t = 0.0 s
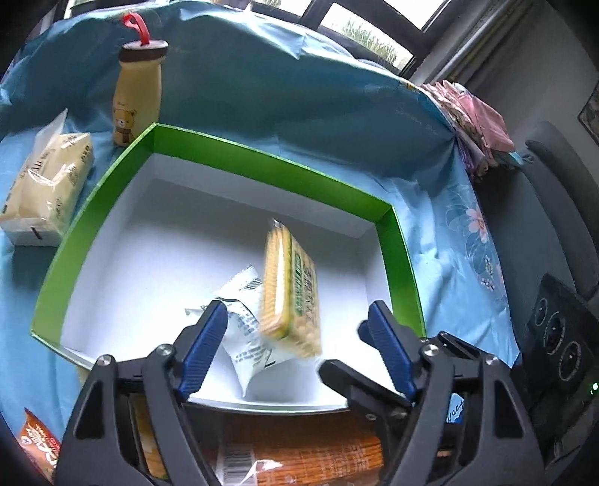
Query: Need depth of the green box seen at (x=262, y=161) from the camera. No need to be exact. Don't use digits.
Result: Twenty centimetres
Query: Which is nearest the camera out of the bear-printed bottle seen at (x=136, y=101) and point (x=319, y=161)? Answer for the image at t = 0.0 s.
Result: The bear-printed bottle seen at (x=136, y=101)
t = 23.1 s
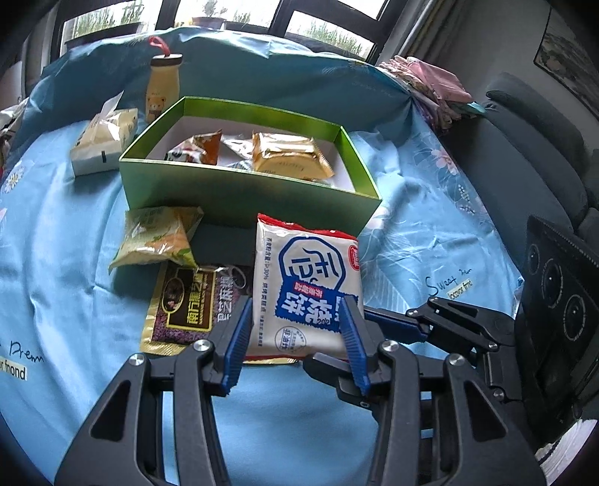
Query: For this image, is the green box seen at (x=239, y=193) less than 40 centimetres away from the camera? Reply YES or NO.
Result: YES
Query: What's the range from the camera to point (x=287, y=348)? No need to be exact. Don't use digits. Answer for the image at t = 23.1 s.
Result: Eleven centimetres
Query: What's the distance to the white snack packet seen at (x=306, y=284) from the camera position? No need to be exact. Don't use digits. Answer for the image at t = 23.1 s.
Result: Thirteen centimetres
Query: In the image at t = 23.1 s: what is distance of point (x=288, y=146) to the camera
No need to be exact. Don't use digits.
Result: Twenty-four centimetres
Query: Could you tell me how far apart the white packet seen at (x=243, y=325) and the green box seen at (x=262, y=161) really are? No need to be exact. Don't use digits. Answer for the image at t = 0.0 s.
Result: Fifteen centimetres
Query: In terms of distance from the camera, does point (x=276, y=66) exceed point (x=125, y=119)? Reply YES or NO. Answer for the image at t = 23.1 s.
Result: YES
